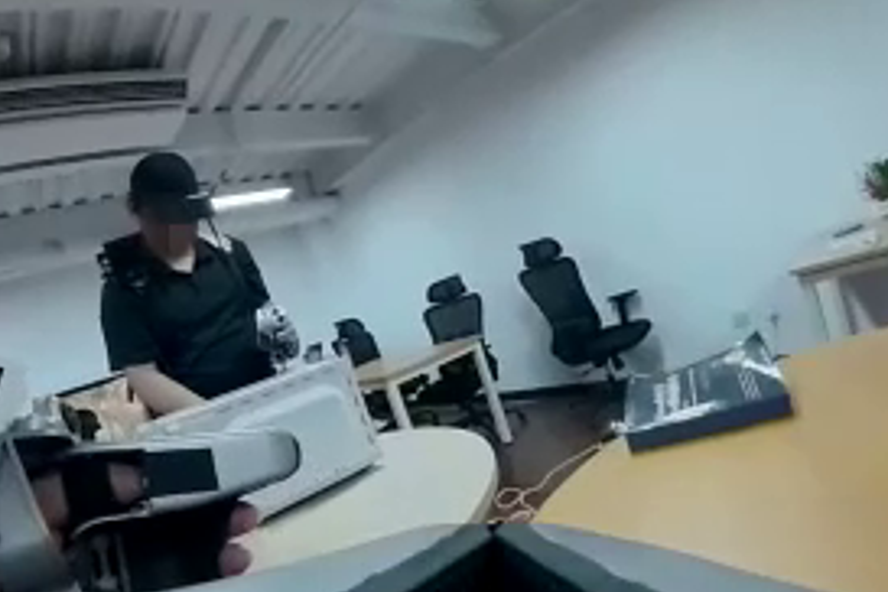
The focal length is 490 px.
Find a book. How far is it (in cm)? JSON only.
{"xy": [733, 391], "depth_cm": 70.7}
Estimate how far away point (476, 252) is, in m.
4.117
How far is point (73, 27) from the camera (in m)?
1.952
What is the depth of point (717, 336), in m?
2.951
